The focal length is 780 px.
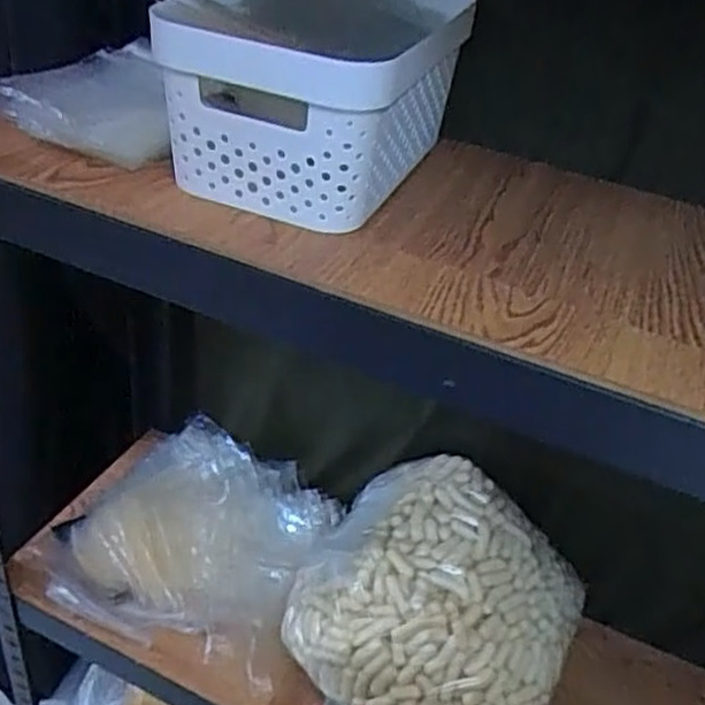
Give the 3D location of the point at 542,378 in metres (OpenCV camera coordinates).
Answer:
(0.106, 0.015, 0.436)

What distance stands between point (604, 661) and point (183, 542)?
0.485 m

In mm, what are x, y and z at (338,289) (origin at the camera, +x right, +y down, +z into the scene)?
(-9, -40, 486)

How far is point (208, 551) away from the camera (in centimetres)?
85.5

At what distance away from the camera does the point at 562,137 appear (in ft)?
2.182

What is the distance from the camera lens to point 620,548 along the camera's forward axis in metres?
0.804

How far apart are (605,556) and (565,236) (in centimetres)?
39.2

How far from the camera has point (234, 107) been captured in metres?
0.515

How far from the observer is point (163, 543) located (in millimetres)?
852

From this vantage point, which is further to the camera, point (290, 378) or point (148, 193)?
point (290, 378)

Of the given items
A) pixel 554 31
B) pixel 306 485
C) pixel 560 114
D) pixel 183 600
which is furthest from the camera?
pixel 306 485

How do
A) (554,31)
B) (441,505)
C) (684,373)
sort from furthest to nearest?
1. (441,505)
2. (554,31)
3. (684,373)

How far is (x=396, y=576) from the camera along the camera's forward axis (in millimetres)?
708

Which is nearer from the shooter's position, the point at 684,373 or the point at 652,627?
the point at 684,373

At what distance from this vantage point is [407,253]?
1.752ft

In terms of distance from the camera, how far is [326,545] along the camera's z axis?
0.745 m

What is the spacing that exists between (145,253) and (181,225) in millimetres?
30

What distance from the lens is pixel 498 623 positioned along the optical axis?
0.708 m

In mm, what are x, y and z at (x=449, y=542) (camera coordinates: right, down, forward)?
(90, 176, 728)

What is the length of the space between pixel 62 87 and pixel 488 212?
0.346 meters

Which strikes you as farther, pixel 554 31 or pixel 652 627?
pixel 652 627

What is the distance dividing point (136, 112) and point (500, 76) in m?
0.301

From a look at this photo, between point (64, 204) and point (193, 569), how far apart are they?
0.469m
